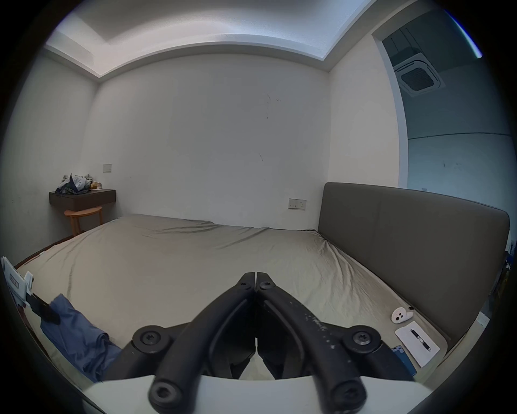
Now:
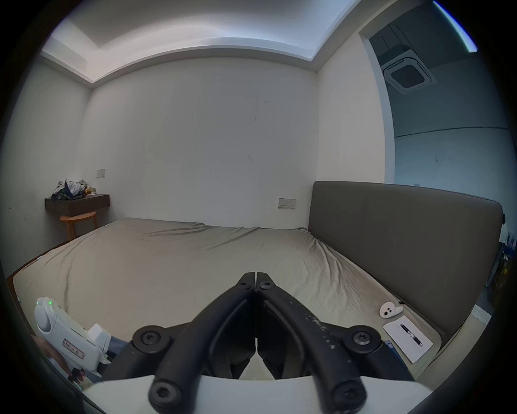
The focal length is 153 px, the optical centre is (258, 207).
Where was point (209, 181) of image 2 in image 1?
[219, 179]
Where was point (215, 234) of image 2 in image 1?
[224, 233]
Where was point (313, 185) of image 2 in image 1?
[323, 187]
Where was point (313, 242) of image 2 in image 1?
[323, 245]
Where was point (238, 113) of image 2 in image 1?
[250, 110]
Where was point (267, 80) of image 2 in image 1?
[280, 79]
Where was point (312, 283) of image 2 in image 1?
[325, 287]
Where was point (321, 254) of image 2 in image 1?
[332, 257]
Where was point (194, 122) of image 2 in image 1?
[205, 119]
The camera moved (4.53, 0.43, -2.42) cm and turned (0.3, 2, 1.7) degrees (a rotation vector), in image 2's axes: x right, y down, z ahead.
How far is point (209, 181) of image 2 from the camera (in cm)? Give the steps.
In image 1: (219, 179)
Lens distortion: small
With the camera's turn undone = (219, 179) rotated by (-0.3, -2, -1.7) degrees = (212, 181)
Shift in x = 212 - 209 = 3 px, too small to triangulate
Depth by eye: about 134.2 cm
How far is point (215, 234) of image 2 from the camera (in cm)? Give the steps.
In image 1: (224, 233)
Lens distortion: small
With the camera's turn undone = (224, 233) rotated by (-0.3, -2, -1.7) degrees = (219, 235)
Shift in x = 219 - 215 = 4 px, too small to triangulate
Depth by eye: about 118.7 cm
